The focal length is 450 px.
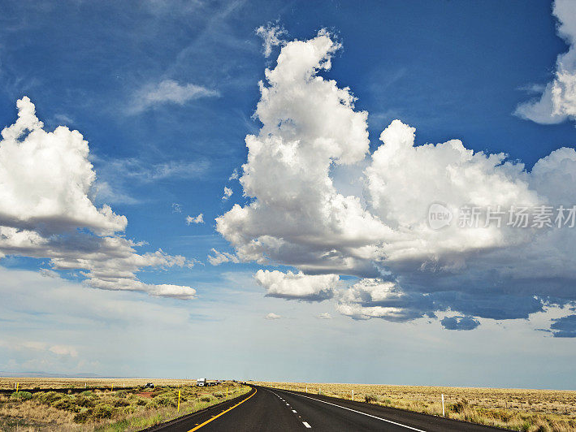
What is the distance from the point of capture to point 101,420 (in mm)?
25151

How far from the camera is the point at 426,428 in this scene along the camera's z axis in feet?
52.9

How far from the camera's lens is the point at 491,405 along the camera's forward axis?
52.3 m

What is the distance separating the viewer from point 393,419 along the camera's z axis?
2016cm

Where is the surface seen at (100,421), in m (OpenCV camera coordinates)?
(-10.33, 11.40, 24.81)

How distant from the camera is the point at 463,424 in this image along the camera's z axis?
19454 millimetres

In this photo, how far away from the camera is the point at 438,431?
15195 mm

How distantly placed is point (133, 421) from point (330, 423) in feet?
25.8

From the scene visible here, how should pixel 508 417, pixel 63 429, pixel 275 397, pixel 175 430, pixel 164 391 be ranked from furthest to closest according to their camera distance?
pixel 164 391 → pixel 275 397 → pixel 508 417 → pixel 63 429 → pixel 175 430

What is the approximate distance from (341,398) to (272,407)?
80.9 feet

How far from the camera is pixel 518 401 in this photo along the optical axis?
225 feet

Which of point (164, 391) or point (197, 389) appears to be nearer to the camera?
point (164, 391)

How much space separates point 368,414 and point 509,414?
7.53 m

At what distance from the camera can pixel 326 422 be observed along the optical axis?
17523mm

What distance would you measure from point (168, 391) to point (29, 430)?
3635 centimetres

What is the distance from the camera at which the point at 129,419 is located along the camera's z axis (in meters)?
20.9

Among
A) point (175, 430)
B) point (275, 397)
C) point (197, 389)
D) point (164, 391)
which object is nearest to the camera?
point (175, 430)

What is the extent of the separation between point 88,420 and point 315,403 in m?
16.0

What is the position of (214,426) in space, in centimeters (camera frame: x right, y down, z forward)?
(-246, 716, 1519)

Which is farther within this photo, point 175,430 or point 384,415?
point 384,415

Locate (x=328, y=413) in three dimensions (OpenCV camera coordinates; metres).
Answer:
(2.02, 9.99, 22.64)

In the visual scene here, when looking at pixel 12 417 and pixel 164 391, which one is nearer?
pixel 12 417

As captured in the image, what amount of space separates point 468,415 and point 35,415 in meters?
25.0
